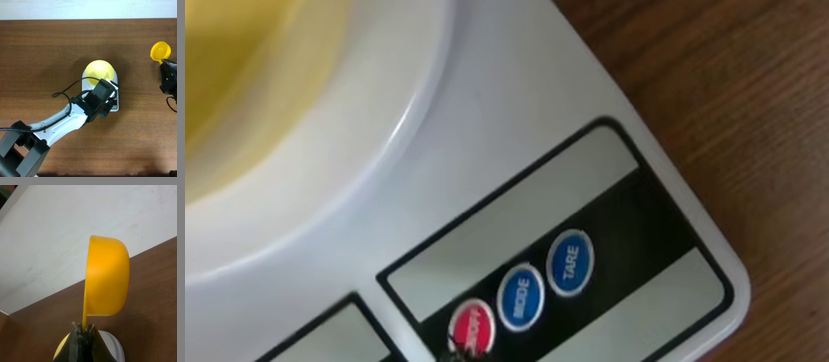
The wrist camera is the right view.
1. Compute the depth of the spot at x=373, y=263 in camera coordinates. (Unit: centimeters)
Somewhere near 12.3 centimeters.
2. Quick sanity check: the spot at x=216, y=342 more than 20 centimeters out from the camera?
no
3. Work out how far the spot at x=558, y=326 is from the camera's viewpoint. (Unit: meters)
The depth is 0.126 meters.
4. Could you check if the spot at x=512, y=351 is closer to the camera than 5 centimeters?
no
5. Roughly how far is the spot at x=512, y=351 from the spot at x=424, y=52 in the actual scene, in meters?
It comes to 0.072 meters.
